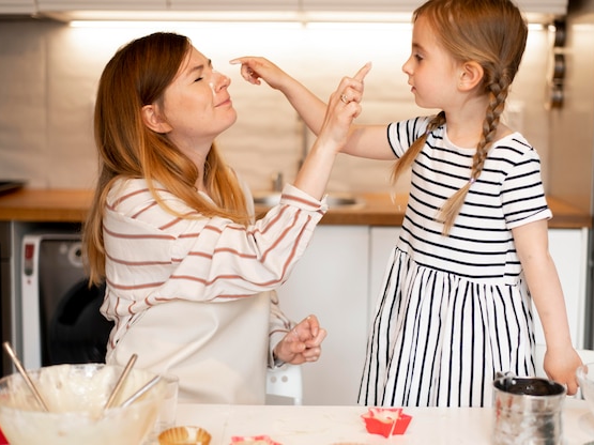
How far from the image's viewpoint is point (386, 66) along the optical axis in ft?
10.5

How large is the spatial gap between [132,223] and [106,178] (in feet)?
0.61

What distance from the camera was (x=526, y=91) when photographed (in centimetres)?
320

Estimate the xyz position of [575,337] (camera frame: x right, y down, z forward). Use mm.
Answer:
(839, 347, 2735)

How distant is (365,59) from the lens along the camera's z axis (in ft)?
10.5

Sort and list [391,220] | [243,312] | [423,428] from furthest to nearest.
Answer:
[391,220]
[243,312]
[423,428]

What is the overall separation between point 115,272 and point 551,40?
2048 millimetres

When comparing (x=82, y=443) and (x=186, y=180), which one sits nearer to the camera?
(x=82, y=443)

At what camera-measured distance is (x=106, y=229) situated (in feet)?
5.40

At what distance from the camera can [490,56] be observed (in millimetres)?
1657

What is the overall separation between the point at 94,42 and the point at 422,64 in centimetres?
185

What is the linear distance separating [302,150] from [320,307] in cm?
70

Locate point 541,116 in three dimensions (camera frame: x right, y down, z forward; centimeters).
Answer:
(86, -38, 321)

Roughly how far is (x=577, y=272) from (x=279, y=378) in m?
1.30

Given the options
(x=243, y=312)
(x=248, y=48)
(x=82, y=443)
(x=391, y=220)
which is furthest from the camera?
(x=248, y=48)

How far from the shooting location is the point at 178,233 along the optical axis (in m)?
1.52

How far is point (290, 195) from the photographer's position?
4.73 ft

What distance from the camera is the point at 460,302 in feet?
5.62

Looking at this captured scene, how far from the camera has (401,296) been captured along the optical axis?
1808 mm

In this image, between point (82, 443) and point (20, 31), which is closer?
point (82, 443)

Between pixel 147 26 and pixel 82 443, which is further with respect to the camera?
pixel 147 26

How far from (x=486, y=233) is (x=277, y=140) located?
1.67 metres

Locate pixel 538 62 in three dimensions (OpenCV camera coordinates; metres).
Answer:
(0.85, -0.56, 3.18)
